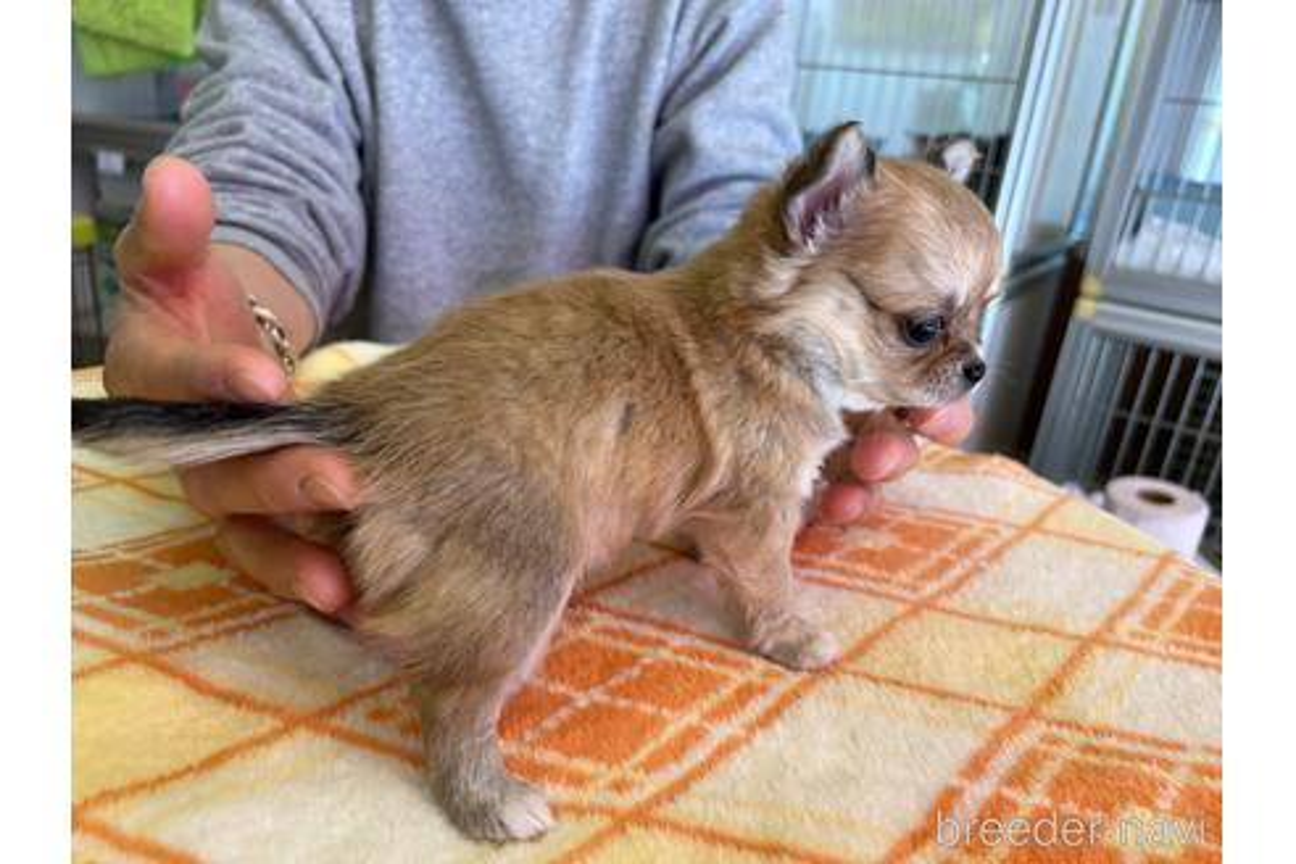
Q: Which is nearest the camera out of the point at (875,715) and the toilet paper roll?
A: The nearer one is the point at (875,715).
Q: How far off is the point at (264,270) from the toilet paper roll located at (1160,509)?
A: Somewhere around 86.3cm.
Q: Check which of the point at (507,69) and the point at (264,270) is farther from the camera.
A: The point at (507,69) is the farther one.
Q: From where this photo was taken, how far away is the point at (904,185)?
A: About 75.3cm from the camera.
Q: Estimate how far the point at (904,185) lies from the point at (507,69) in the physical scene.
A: Just about 49.7cm.
